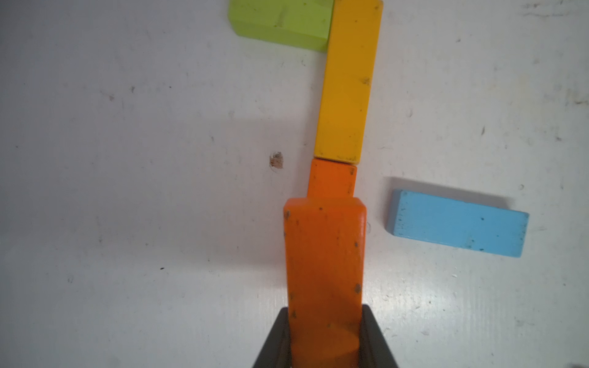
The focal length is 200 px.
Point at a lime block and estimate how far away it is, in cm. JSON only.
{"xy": [280, 24], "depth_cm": 12.2}
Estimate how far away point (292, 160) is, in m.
0.14
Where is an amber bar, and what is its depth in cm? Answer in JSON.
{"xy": [347, 79], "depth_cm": 12.2}
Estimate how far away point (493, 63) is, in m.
0.14
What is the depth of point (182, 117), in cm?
13.8
